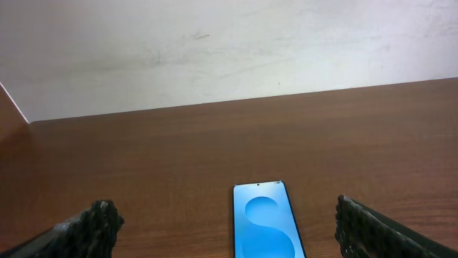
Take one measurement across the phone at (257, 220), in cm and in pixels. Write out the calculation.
Actual size ≈ 7.2 cm
Edges: (234, 221), (294, 219)
Size in pixels = √((294 - 234)² + (221 - 219)²) = 60 px
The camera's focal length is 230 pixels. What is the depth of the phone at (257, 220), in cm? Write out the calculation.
Depth = focal length · actual size / size in pixels = 230 · 7.2 / 60 = 27.6 cm
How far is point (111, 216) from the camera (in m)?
0.09
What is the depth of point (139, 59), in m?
0.56
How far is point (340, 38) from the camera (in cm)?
55.0
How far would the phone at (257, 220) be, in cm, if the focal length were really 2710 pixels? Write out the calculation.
Depth = focal length · actual size / size in pixels = 2710 · 7.2 / 60 = 325.2 cm
